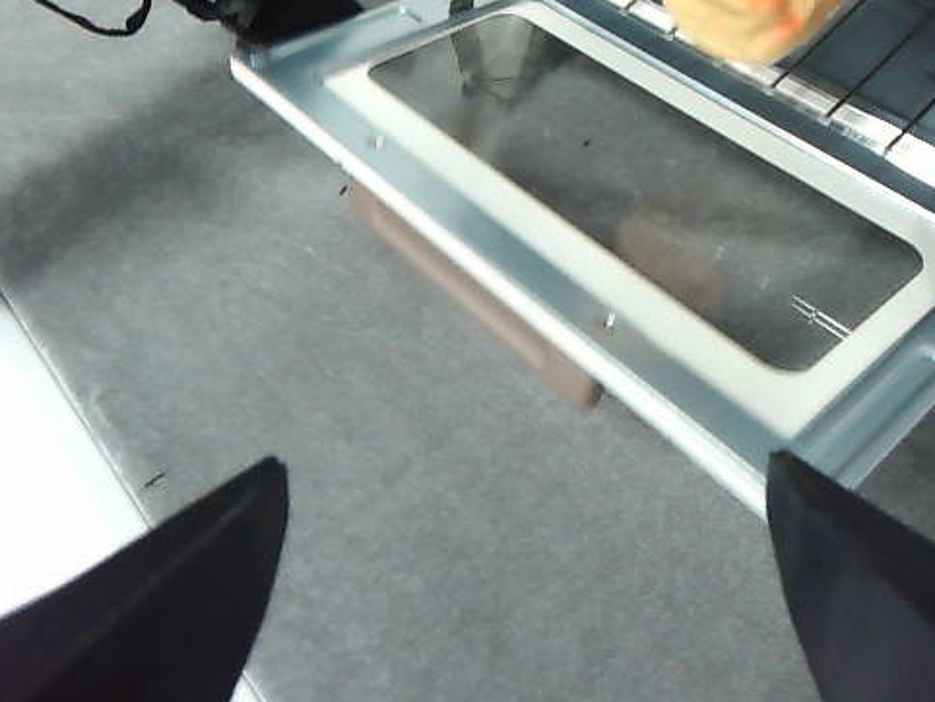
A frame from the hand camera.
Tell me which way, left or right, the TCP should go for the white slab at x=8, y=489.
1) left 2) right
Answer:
1
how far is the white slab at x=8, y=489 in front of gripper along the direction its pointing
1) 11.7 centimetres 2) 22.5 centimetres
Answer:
2
